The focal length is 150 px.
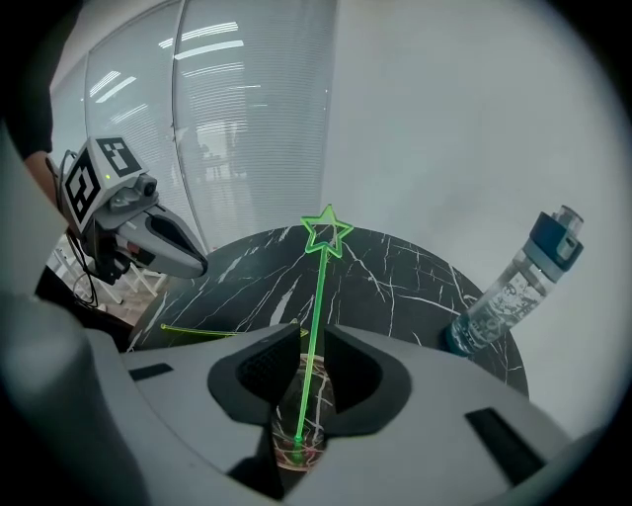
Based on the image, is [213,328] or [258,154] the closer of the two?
[213,328]

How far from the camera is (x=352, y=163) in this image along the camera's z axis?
83.1cm

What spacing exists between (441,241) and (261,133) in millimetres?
1197

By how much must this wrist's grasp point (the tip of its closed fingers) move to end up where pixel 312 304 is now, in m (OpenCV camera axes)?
(0.003, 0.038, 0.138)

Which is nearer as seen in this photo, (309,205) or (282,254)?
(282,254)

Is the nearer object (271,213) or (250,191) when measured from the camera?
(250,191)

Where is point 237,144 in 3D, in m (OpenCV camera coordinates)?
(-0.537, -0.741, 0.837)

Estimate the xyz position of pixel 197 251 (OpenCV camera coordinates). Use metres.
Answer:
(-0.144, 0.000, 0.154)

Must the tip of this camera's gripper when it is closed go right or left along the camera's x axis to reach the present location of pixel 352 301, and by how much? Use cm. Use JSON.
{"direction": "right", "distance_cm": 7.3}

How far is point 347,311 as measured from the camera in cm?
23.8

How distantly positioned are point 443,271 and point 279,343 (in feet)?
1.46

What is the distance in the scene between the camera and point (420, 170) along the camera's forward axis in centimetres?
48.7

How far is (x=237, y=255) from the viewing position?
0.33m

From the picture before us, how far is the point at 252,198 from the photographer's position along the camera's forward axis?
1110mm

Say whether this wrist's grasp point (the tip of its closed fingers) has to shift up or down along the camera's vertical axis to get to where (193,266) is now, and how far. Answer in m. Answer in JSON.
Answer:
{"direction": "up", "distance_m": 0.036}

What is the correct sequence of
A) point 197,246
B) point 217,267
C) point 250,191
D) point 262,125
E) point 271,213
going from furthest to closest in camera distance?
point 271,213 > point 250,191 > point 262,125 > point 217,267 > point 197,246

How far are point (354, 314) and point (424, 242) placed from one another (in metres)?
0.53

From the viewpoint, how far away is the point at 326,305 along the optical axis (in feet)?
0.80

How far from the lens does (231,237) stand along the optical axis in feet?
4.22

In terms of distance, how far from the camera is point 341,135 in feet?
2.71

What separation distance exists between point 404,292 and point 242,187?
1.22 metres

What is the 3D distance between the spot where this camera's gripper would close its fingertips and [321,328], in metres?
0.12

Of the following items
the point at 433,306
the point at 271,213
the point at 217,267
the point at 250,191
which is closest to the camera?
the point at 433,306

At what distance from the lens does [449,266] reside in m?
0.34

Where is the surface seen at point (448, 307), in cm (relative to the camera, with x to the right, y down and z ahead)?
(28.3, 11.9, 24.0)

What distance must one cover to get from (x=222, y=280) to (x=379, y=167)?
0.82 m

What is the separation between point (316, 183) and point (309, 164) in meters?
0.16
